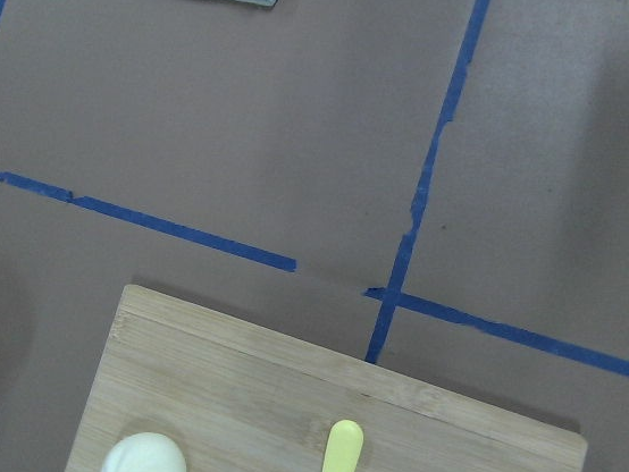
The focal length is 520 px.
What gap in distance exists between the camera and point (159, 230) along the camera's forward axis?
1.329 feet

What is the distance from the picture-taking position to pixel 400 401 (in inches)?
13.57

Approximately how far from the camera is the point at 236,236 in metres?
0.39

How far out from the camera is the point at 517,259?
0.35 metres

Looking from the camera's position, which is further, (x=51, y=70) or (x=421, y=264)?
(x=51, y=70)

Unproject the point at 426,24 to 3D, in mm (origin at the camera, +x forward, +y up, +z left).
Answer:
(387, 154, -81)

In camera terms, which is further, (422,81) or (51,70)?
(51,70)

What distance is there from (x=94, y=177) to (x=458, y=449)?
1.103 ft

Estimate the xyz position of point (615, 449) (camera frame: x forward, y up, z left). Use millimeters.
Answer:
(331, -135, -190)

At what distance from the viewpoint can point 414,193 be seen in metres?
0.37

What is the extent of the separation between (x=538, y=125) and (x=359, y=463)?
0.26 m

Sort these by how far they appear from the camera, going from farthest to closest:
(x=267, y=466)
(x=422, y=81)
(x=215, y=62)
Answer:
(x=215, y=62)
(x=422, y=81)
(x=267, y=466)

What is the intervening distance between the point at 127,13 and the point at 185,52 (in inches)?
2.56

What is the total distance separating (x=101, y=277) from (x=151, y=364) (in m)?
0.08

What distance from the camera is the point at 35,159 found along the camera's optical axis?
1.415 ft

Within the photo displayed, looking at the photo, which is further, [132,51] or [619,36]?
[132,51]

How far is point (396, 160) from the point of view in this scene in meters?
0.38

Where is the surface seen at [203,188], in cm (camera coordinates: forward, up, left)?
(40.2, 3.6, 8.5)

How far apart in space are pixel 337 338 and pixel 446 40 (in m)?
0.23

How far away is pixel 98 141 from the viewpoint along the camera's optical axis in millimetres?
423

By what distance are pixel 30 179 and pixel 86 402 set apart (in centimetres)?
18.7

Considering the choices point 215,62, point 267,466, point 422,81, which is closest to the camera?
point 267,466

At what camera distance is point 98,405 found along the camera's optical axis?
1.265 feet
